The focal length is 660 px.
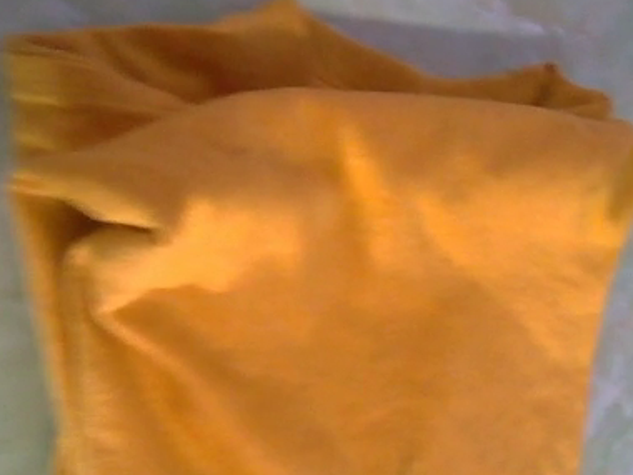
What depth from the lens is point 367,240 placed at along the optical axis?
0.19m

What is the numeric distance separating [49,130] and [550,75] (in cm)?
21.0

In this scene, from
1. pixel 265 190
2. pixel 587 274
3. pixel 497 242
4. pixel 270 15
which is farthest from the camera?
pixel 587 274

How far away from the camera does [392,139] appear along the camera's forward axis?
189 mm

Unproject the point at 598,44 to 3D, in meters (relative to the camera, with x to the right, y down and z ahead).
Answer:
(0.133, -0.091, 0.314)

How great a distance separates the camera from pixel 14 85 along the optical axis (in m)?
0.16

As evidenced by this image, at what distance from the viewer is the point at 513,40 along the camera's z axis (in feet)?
0.91

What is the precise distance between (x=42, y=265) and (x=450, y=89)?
0.551ft

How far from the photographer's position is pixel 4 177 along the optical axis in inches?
6.60

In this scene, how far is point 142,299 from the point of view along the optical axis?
0.488 feet

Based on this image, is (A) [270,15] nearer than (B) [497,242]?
Yes

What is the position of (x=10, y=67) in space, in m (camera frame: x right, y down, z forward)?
(-0.071, -0.039, 0.156)

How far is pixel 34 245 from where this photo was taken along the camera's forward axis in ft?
0.48

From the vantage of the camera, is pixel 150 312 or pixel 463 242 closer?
pixel 150 312

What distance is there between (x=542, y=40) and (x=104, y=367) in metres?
0.23

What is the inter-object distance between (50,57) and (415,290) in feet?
0.41

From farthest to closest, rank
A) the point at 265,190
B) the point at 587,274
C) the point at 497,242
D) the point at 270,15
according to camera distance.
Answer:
the point at 587,274 > the point at 497,242 > the point at 270,15 > the point at 265,190

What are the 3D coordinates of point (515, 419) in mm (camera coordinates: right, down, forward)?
(78, 71, 250)

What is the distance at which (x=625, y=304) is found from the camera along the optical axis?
34.6 cm

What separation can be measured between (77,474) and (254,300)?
6.0cm

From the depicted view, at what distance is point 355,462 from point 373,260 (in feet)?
0.21

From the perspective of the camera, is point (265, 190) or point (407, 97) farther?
point (407, 97)

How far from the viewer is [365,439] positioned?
0.664 ft
